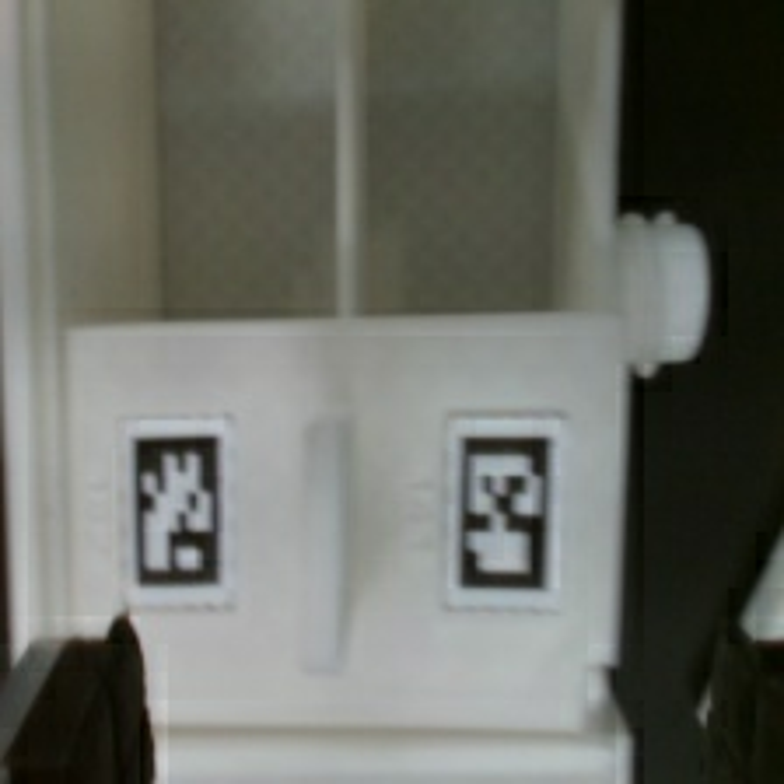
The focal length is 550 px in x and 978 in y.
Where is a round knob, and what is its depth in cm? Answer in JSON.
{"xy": [659, 281], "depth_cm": 13.5}
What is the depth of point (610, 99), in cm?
12.8
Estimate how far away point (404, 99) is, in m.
0.171
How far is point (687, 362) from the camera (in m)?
0.176
